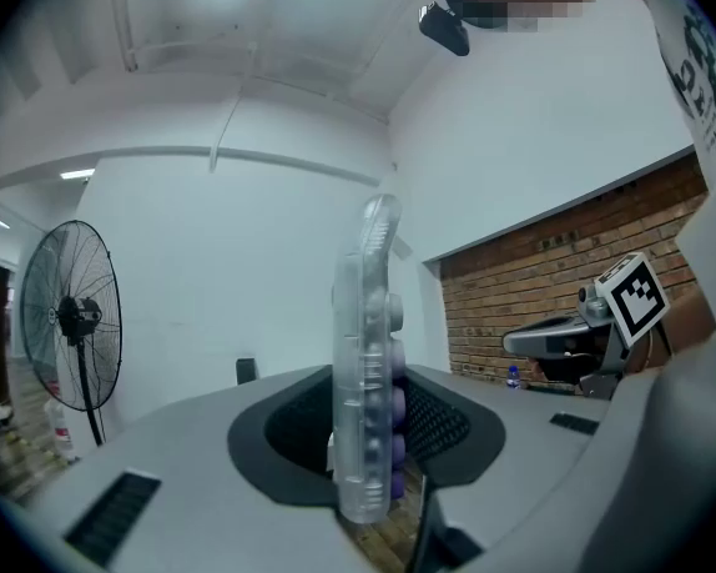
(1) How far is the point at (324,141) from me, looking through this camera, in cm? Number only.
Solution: 129.0
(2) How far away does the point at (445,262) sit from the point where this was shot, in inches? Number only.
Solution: 52.0
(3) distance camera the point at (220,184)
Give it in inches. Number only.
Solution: 38.5
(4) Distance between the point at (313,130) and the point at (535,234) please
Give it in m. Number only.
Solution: 1.759
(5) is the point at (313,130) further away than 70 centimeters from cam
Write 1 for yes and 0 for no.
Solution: 1
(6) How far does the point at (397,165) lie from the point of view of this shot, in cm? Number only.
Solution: 152.1
